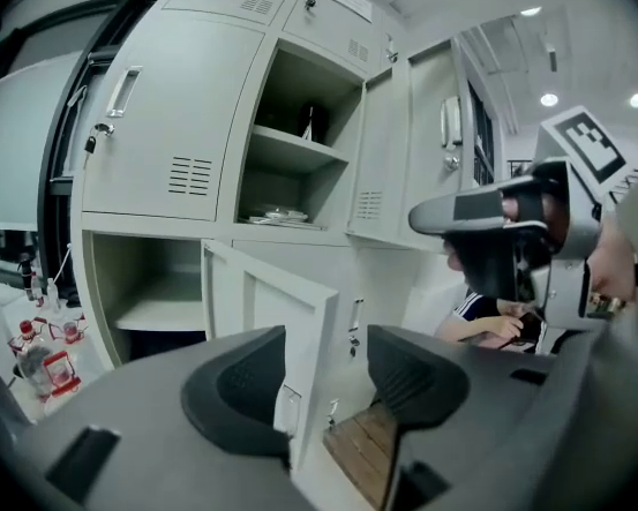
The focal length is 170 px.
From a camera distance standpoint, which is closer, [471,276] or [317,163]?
[471,276]

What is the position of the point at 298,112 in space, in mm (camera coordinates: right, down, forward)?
(-85, -533, 529)

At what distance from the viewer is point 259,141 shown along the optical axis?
1.132ft

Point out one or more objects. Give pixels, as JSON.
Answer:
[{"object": "small door", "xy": [262, 308]}]

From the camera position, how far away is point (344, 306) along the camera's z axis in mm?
457

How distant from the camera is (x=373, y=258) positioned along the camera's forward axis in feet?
1.53

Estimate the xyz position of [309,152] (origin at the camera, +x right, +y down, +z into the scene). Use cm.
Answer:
(-2.6, -26.0, 39.9)

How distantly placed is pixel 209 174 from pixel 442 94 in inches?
16.76

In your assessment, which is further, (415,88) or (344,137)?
(344,137)

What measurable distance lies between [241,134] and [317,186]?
1.152 feet

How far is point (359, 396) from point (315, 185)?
35.00 inches

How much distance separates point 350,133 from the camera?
1.364ft

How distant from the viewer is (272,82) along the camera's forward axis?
0.37 m

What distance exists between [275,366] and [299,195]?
0.72 metres

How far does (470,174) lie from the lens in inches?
6.95

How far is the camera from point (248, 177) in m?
0.62

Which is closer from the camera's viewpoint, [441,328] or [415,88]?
[415,88]

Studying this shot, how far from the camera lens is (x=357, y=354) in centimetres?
54.3
